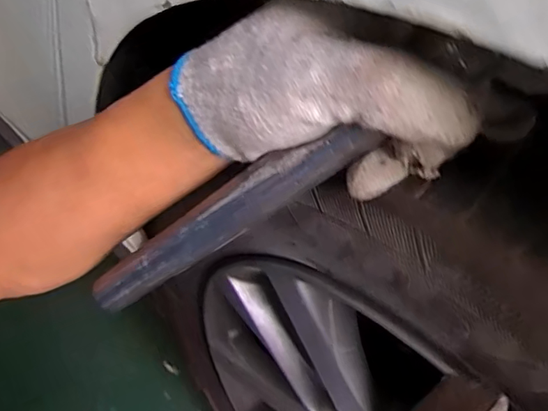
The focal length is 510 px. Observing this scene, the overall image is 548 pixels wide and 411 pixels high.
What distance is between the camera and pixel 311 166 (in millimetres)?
224

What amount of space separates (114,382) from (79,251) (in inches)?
25.02

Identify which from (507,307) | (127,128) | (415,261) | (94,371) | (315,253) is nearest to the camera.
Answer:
(507,307)

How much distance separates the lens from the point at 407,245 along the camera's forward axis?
0.231 metres

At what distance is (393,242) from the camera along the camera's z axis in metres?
0.236

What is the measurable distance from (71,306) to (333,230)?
77.8cm

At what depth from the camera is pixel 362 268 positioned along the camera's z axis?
0.836 ft

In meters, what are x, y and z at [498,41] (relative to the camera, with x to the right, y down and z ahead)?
(0.058, -0.042, 0.131)

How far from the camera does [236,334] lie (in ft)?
1.744

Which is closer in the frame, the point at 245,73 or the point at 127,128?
the point at 245,73

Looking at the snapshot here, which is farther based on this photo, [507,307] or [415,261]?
[415,261]

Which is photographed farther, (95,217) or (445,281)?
(95,217)

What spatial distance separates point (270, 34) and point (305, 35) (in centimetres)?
1.6

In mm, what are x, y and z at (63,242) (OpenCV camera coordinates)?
(-128, 23, 312)

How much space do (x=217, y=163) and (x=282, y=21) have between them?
0.093 meters

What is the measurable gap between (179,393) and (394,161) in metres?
0.734

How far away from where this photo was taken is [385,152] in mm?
214

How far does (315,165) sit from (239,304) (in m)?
0.231

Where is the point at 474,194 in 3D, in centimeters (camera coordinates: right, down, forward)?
(8.4, -0.5, 21.4)

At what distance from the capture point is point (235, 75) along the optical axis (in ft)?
0.658

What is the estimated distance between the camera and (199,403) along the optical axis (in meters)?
0.823

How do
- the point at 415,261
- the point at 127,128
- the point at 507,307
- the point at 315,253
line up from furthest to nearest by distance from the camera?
the point at 315,253
the point at 127,128
the point at 415,261
the point at 507,307

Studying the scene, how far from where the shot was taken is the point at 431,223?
0.730 feet
